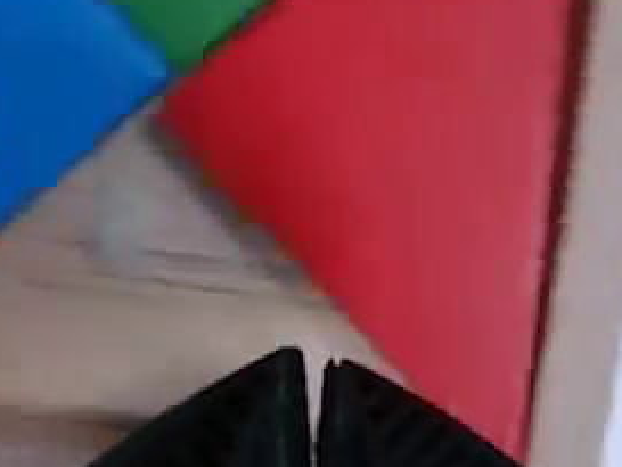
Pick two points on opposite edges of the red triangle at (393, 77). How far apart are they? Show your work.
Physical size ~ 4.6 cm
Edges: (212, 58), (560, 96)
Apparent size = sqrt((560 - 212)**2 + (96 - 58)**2) = 350 px
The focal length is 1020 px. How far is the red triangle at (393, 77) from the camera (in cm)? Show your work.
Distance from the camera = focal length * physical size / apparent size = 1020 * 4.6 / 350 = 13.4 cm
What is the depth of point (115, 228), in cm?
14.1
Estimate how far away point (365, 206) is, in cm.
13.8
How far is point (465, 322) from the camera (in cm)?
14.3
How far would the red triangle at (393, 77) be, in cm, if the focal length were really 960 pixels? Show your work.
Distance from the camera = focal length * physical size / apparent size = 960 * 4.6 / 350 = 12.6 cm
